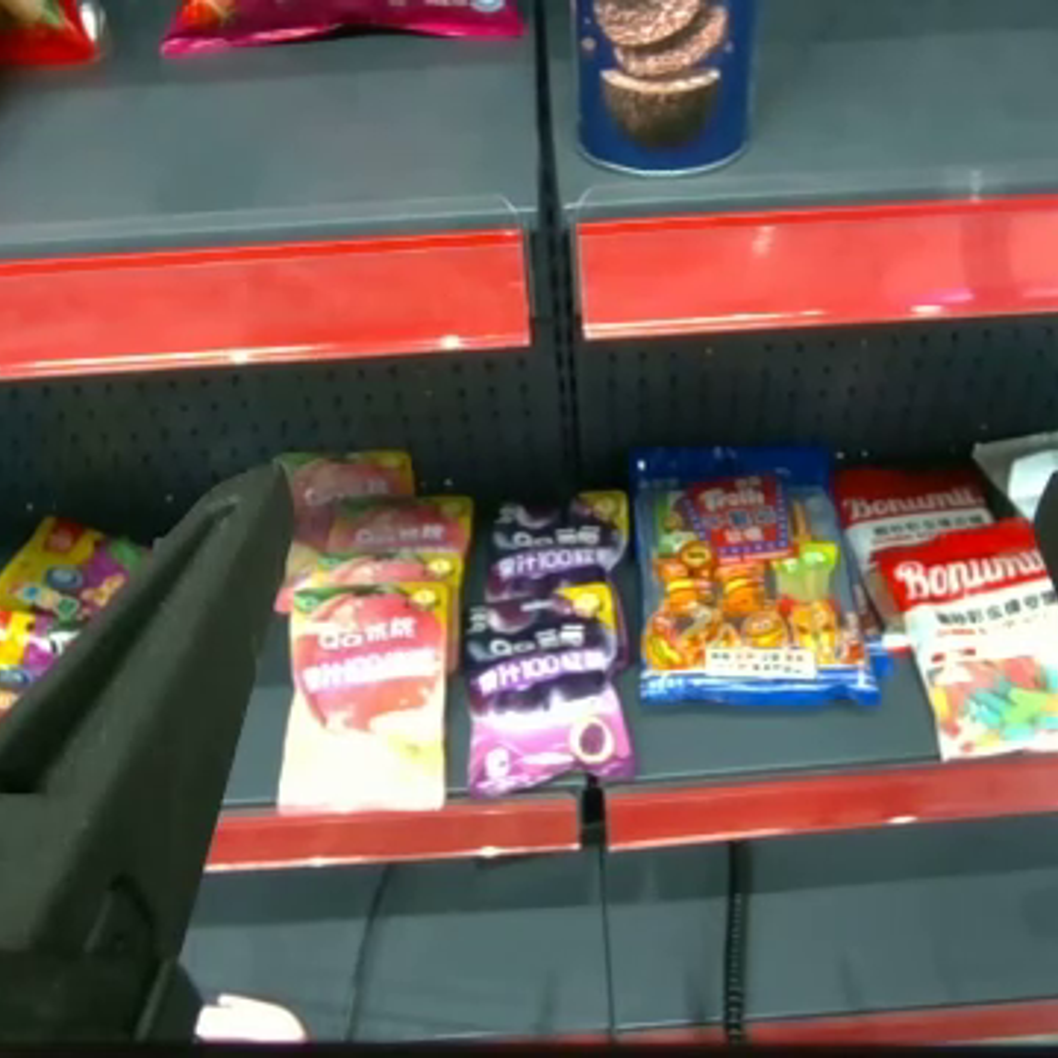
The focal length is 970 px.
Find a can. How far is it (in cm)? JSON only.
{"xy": [662, 48], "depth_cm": 34.8}
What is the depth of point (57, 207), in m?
0.384
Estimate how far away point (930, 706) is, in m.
0.693
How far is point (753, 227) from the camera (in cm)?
36.5
